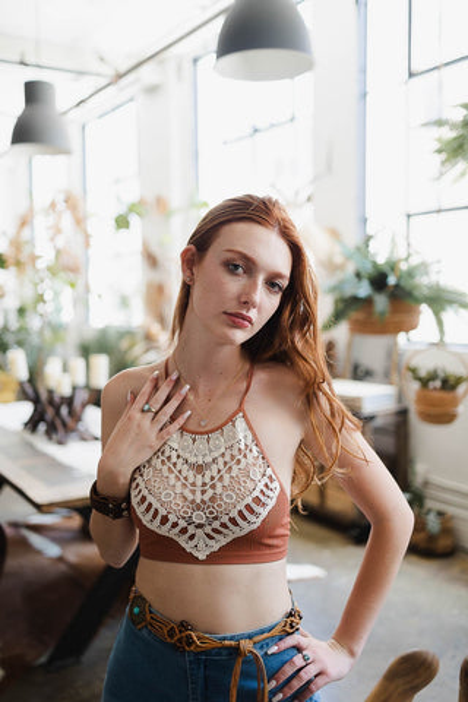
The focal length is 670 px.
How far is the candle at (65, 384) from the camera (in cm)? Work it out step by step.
Edge pixels: (65, 372), (65, 397)
Physical size ≈ 14.7 cm
Apparent size = 397 - 372 = 25 px
Depth = focal length × physical size / apparent size = 670 × 14.7 / 25 = 394.0 cm
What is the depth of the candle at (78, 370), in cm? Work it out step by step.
Edge pixels: (77, 356), (77, 387)
Physical size ≈ 19.1 cm
Apparent size = 387 - 356 = 31 px
Depth = focal length × physical size / apparent size = 670 × 19.1 / 31 = 412.8 cm
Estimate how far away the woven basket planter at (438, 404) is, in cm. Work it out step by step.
Edge pixels: (414, 401), (461, 401)
Physical size ≈ 26.6 cm
Apparent size = 461 - 414 = 47 px
Depth = focal length × physical size / apparent size = 670 × 26.6 / 47 = 379.2 cm
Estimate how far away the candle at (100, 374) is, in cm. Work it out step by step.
Edge pixels: (99, 353), (99, 390)
Physical size ≈ 21.2 cm
Apparent size = 390 - 353 = 37 px
Depth = focal length × physical size / apparent size = 670 × 21.2 / 37 = 383.9 cm
